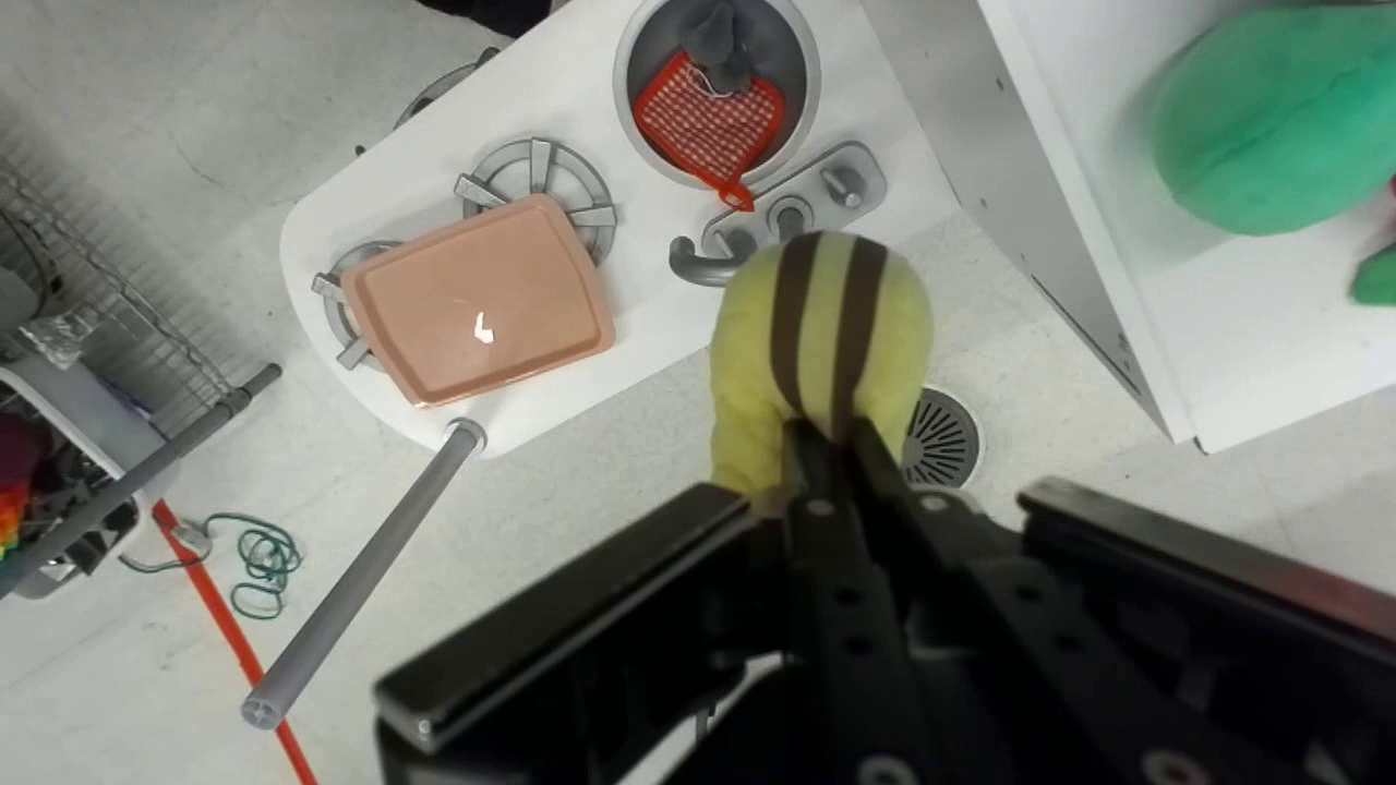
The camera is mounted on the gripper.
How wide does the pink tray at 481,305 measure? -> 149 millimetres.
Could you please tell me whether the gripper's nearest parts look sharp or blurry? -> Somewhat blurry
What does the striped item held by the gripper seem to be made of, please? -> Soft plush fabric
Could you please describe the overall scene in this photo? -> A gripper is holding a soft yellow object with dark brown stripes above a pale floor. Beyond it is a white toy-like kitchen counter with burners, a tray, a faucet and a round basin with a red checked cloth item in it. Green soft objects rest on a white surface at the right, and a wire rack and a bin of assorted items are at the left.
